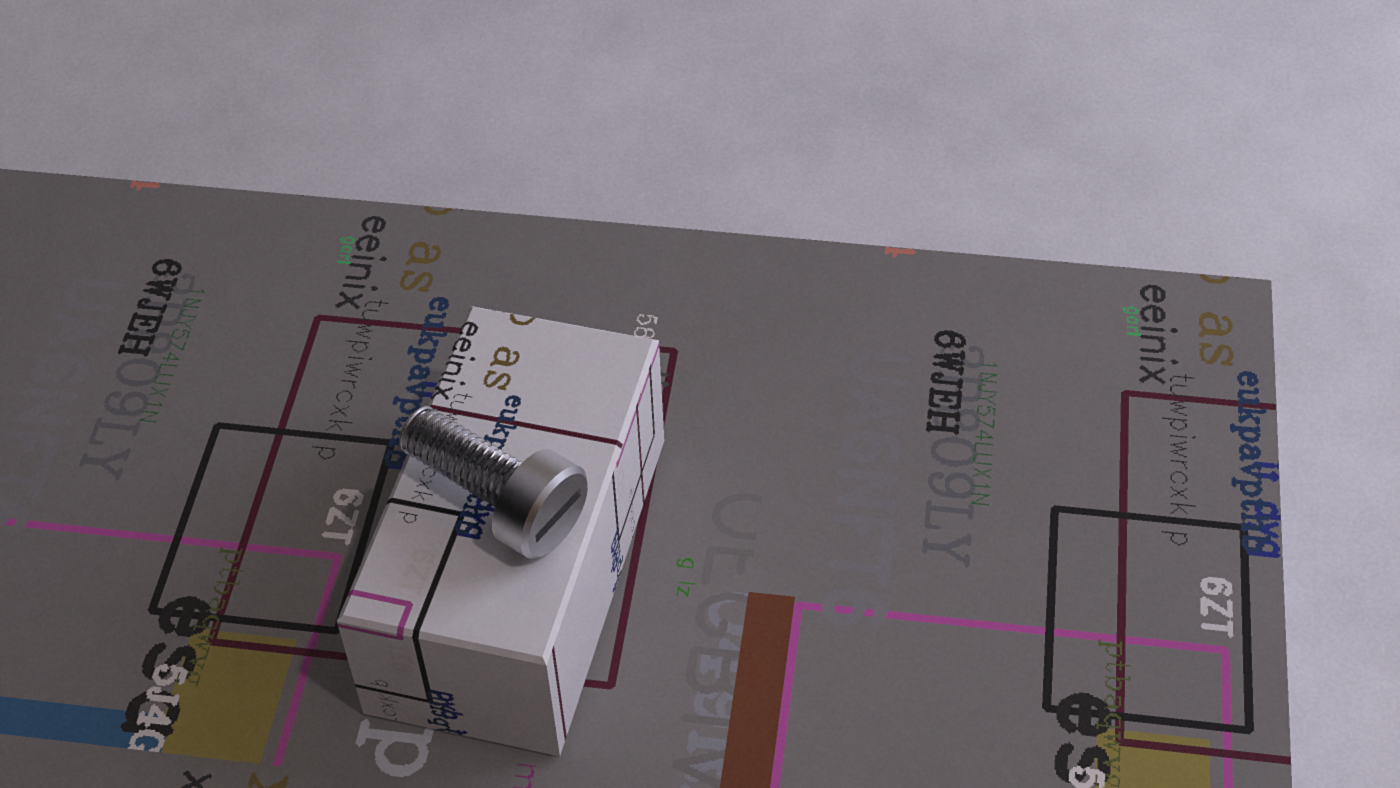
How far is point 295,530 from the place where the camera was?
346mm

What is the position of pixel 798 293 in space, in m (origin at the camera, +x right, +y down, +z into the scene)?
(0.018, -0.018, 0.376)

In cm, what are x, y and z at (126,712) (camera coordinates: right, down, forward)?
(-8.9, 4.9, 32.5)

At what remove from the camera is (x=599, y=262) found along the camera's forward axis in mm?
381

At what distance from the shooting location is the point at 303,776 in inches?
12.50

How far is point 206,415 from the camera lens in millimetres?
361

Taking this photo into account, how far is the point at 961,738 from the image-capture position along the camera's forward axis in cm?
31.9

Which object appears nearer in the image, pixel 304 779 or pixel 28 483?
pixel 304 779

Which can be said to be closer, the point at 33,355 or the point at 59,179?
the point at 33,355

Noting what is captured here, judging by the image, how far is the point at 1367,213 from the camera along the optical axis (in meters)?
0.43

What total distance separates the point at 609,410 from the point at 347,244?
8.5 centimetres

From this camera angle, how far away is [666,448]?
1.164 feet

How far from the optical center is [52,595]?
1.111 ft

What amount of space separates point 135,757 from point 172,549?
0.04 metres

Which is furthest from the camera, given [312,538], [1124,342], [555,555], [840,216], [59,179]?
[840,216]

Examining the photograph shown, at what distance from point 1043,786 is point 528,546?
8.6cm

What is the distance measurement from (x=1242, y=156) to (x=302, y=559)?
0.711 ft

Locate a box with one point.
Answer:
(474,596)
